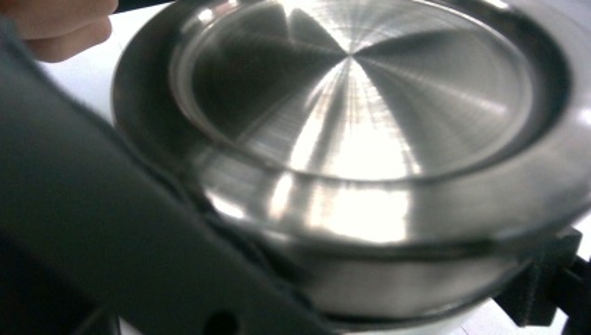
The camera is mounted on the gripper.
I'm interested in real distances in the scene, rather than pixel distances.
spatial distance the spot at (71, 71) to the spot at (82, 81) - 0.9 inches
the spot at (71, 71) depth (from camera) - 11.8 inches
camera range to the spot at (82, 81) - 11.5 inches
